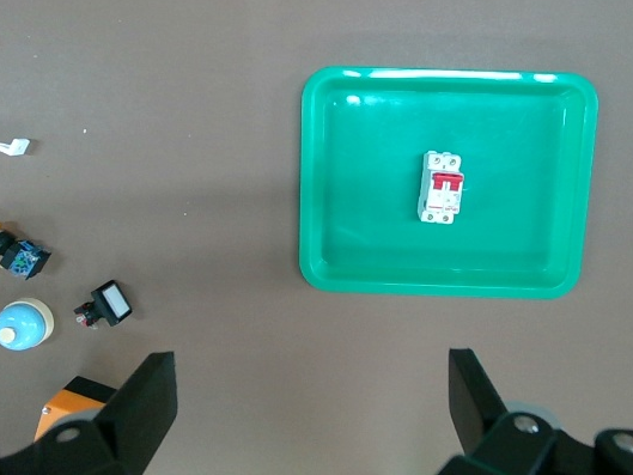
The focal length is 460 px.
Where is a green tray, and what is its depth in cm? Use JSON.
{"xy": [519, 128], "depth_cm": 54.8}
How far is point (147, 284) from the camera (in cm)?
59.3
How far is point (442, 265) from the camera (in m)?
0.58
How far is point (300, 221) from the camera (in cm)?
55.5
